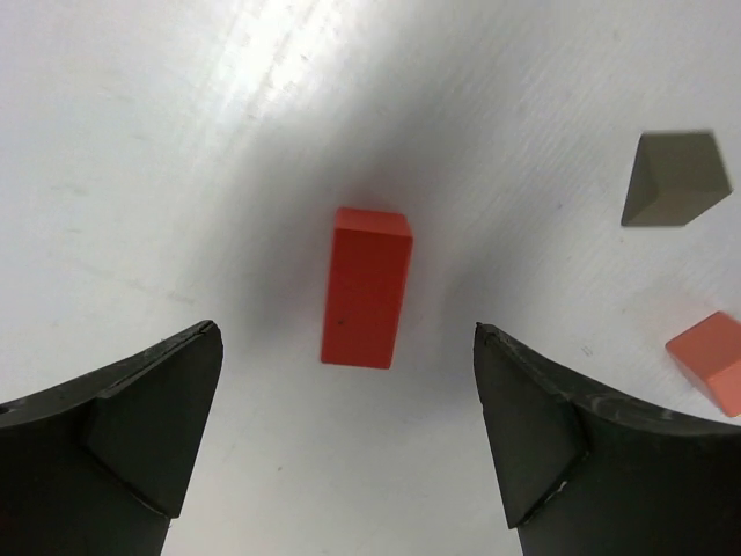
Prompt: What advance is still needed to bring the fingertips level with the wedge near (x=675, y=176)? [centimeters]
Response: 5.9 cm

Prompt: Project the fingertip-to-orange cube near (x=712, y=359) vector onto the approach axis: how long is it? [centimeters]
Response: 1.9 cm

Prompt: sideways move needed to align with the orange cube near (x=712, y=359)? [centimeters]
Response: Right: 16.1 cm

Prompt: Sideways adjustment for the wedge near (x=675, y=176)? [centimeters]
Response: Right: 12.4 cm

